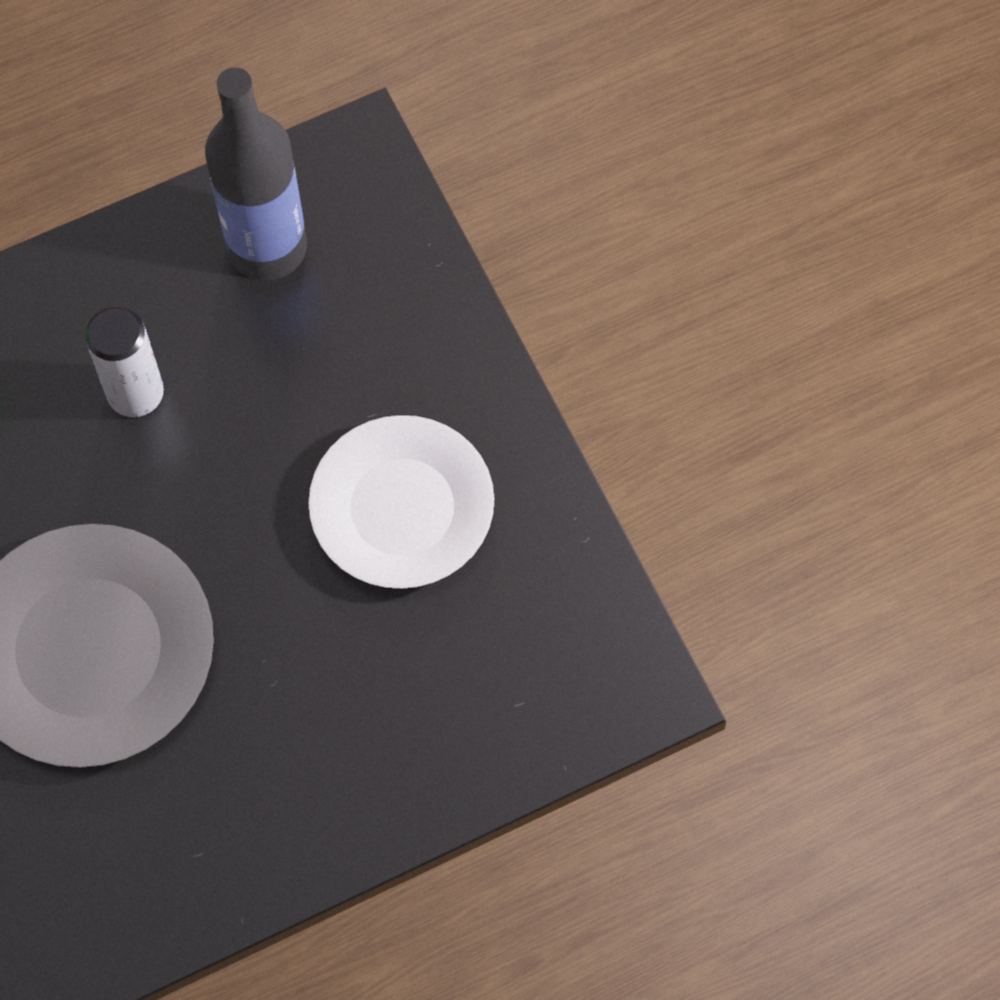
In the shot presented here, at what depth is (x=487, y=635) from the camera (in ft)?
7.74

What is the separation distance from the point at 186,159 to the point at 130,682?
1134 millimetres

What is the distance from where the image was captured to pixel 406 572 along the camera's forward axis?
2366 mm

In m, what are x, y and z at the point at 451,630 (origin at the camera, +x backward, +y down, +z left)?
(-2.360, 0.117, 0.043)

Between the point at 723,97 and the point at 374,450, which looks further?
the point at 723,97

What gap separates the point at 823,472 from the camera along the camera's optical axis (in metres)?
3.15

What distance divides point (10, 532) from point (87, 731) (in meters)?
0.21

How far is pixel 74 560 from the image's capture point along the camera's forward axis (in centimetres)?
237.7

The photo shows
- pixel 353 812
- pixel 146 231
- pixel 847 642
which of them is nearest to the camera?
pixel 353 812

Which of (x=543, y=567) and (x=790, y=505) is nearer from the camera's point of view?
(x=543, y=567)

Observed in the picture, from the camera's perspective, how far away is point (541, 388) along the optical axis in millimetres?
2445

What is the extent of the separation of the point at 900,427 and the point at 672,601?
14.01 inches

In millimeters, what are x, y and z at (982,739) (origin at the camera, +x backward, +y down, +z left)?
(-3023, 275, -554)

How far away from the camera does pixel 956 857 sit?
2.97m

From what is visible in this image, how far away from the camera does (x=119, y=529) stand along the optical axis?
2.38m

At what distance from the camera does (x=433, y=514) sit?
2396mm

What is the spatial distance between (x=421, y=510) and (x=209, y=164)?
365mm
